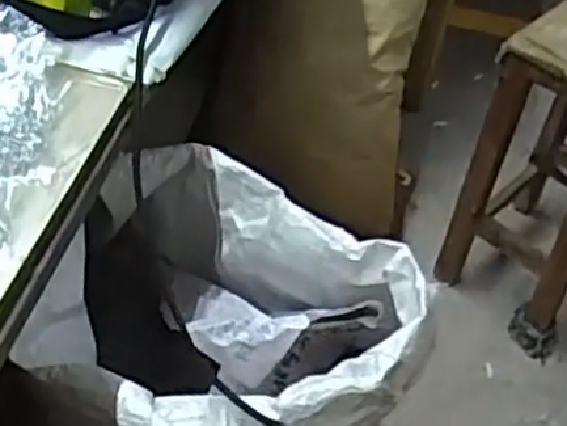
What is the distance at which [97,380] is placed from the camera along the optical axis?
61.3 centimetres

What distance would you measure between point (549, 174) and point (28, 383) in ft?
4.61

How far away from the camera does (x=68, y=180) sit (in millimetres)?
565

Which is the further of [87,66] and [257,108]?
[257,108]

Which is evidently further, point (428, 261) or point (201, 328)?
point (428, 261)

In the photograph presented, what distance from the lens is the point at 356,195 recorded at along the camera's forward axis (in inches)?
68.30

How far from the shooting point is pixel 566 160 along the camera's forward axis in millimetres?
1805

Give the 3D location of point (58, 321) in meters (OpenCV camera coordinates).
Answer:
(-0.183, 0.088, 0.707)

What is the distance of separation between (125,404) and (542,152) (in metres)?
1.36

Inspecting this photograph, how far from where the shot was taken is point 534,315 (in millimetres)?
1578

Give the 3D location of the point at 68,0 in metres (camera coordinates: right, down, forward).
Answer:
(-0.165, -0.163, 0.658)

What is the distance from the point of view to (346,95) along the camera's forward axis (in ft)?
5.36

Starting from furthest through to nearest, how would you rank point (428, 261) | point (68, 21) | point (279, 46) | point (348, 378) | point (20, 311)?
point (428, 261), point (279, 46), point (68, 21), point (348, 378), point (20, 311)

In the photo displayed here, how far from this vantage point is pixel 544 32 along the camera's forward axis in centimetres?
136.1

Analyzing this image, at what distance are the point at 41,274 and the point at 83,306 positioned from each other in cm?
21.0

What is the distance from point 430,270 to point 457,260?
157mm

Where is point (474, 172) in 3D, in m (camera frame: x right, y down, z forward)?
(0.318, -0.068, 1.479)

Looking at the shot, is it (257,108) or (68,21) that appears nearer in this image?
(68,21)

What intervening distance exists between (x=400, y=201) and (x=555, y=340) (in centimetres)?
44.0

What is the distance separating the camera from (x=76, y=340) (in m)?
0.72

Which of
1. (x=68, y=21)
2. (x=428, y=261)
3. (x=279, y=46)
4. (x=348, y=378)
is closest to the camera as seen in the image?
(x=348, y=378)

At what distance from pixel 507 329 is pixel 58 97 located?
3.880ft

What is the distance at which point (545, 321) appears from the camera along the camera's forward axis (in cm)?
158.2
